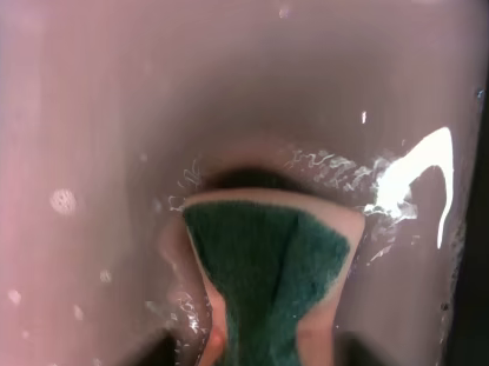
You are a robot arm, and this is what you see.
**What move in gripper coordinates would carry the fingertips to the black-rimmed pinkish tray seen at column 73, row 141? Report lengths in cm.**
6.8 centimeters left / 3.5 centimeters up / 6.5 centimeters forward

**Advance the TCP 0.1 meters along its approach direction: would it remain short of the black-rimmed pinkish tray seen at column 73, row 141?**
no

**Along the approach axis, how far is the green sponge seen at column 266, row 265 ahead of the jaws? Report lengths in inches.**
0.2 inches

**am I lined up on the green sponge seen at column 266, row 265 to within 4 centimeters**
yes

